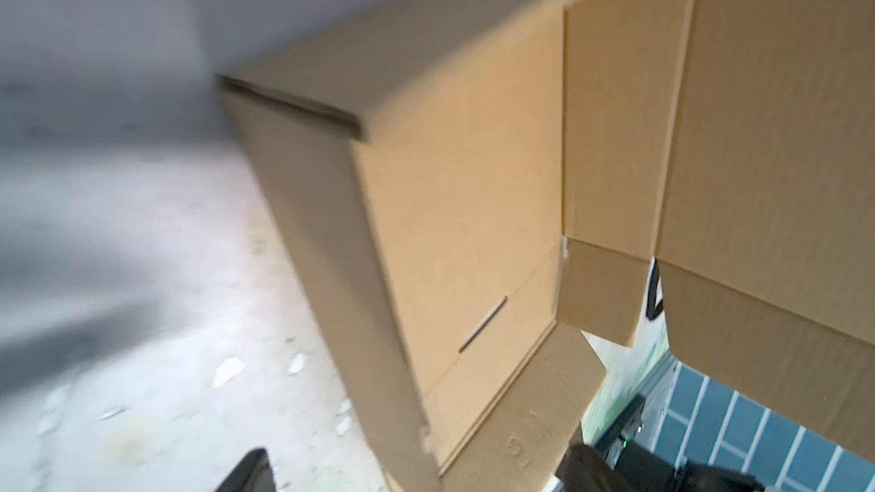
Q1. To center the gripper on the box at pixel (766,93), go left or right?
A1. Going by the photo, right.

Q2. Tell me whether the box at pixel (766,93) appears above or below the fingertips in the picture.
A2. In the picture, the box at pixel (766,93) is above the fingertips.

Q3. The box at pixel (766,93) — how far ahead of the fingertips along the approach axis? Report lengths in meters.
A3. Still 0.083 meters.

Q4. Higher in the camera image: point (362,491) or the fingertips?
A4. The fingertips are higher in the camera image.

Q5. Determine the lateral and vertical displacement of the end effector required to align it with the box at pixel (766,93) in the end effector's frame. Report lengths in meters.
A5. Shift 0.115 meters to the right and 0.053 meters up.

